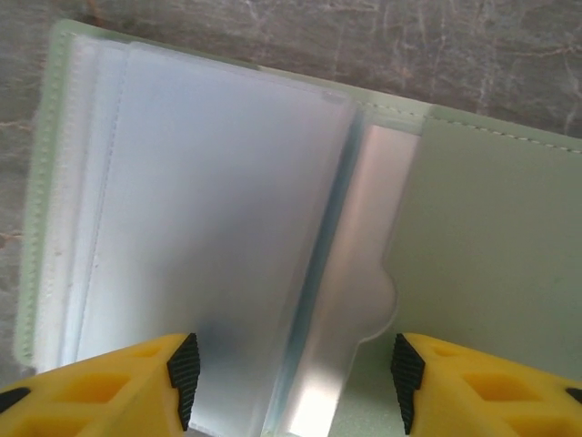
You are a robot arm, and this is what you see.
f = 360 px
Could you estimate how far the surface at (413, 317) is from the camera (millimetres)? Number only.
93
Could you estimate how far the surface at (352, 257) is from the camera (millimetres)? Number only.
95
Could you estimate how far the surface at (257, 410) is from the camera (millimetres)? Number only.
99
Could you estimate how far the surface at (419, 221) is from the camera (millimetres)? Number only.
89
